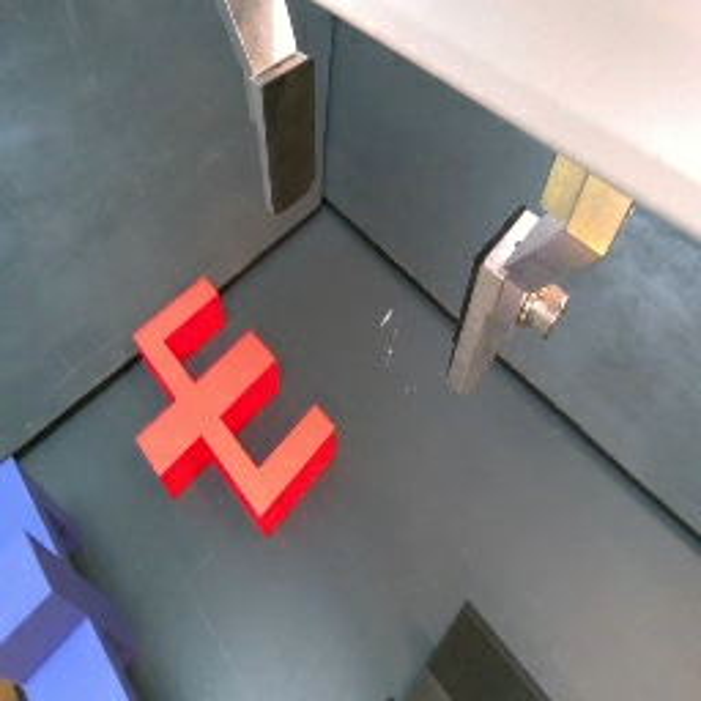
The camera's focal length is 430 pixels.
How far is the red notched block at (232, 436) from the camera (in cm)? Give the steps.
Physical size ≈ 15.5 cm
Opposite edges: (141, 332), (292, 505)
Size in pixels = √((292 - 141)² + (505 - 332)²) = 230 px
Distance from the camera = focal length × physical size / size in pixels = 430 × 15.5 / 230 = 29.0 cm
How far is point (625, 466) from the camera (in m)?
0.31
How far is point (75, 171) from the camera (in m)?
0.30
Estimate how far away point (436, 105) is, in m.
0.32
